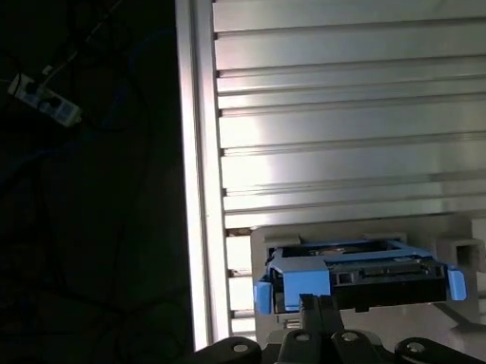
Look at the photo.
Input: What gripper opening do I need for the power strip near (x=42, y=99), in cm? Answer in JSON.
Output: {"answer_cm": 7.0}
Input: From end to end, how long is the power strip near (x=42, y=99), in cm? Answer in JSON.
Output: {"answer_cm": 23.5}
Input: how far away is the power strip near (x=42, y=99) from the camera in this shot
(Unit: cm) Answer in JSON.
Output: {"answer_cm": 114.8}
